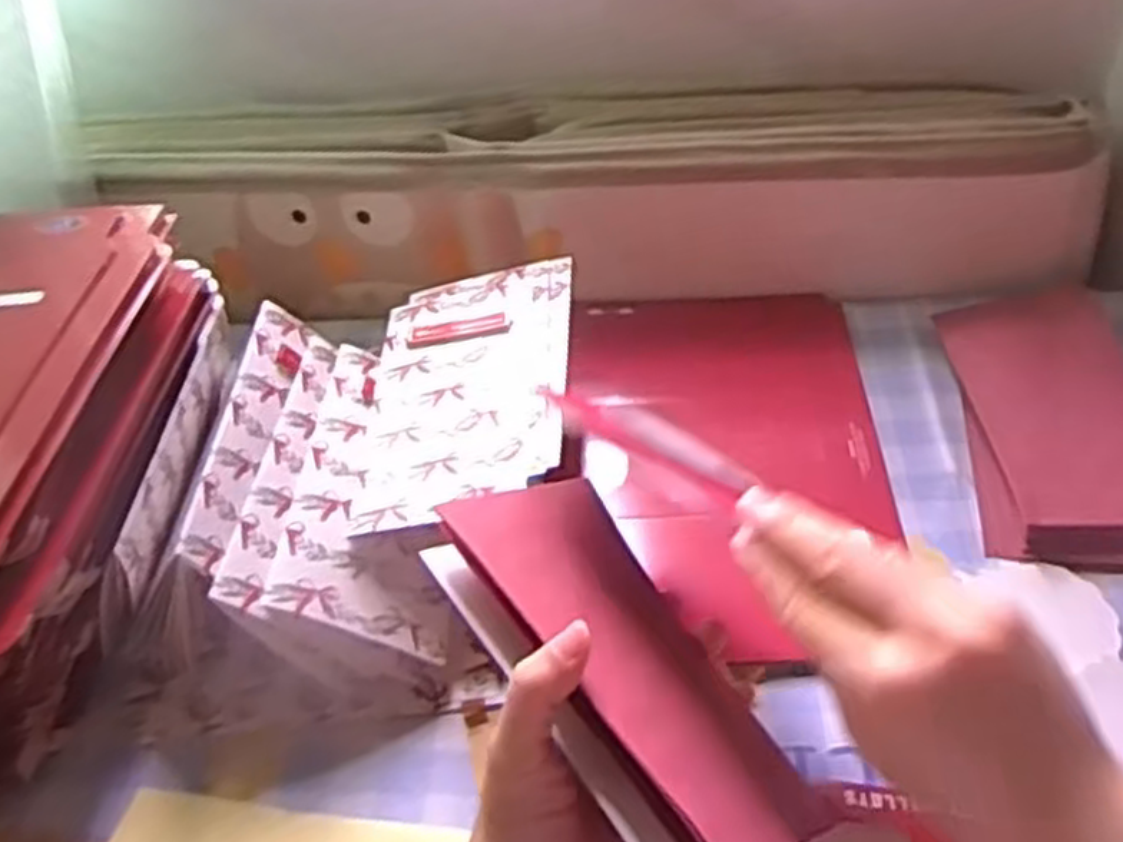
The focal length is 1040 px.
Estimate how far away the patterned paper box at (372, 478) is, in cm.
54.0
